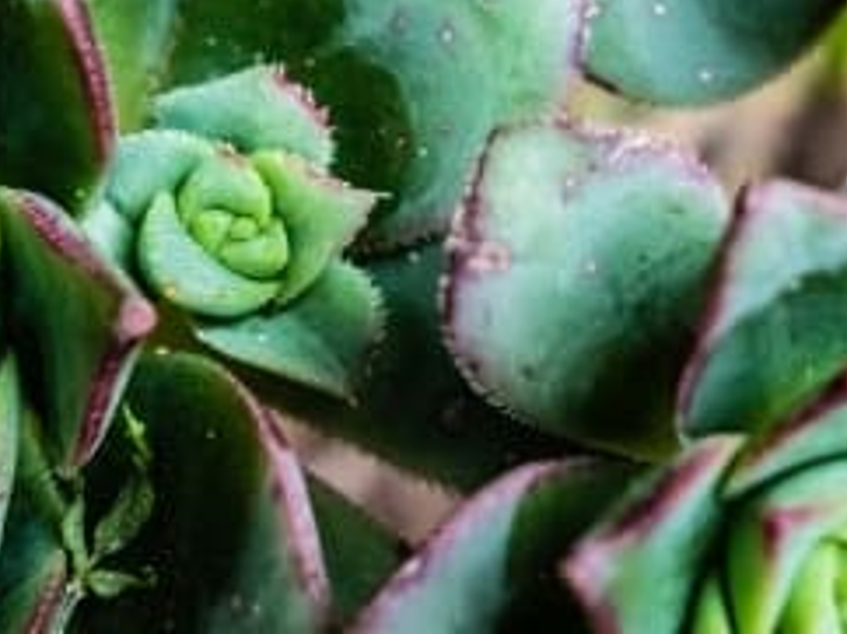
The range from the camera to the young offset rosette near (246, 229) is 0.278 metres.
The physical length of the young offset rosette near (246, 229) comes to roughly 0.025 metres.
